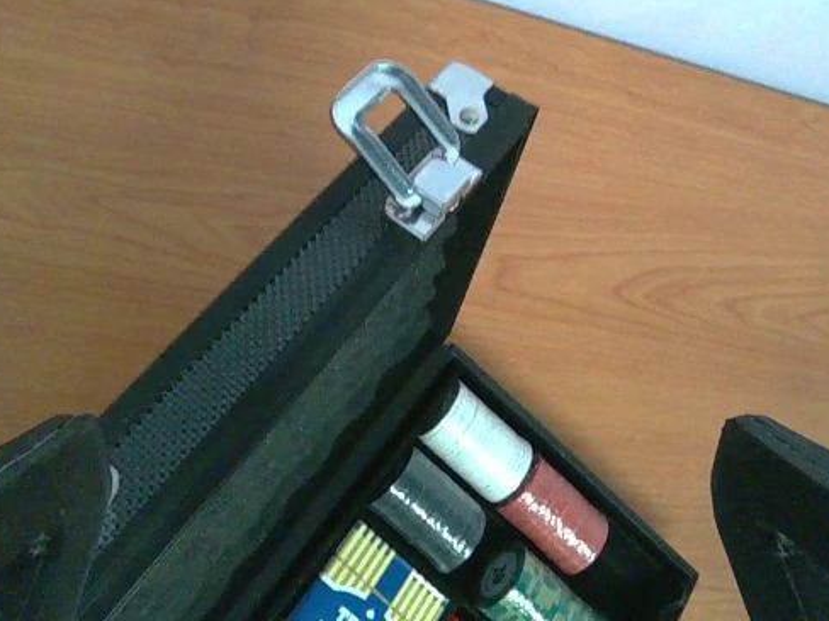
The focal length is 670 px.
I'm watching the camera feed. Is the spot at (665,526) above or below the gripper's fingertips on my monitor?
below
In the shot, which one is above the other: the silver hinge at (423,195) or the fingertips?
the silver hinge at (423,195)
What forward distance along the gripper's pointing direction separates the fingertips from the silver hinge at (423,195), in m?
~0.086 m
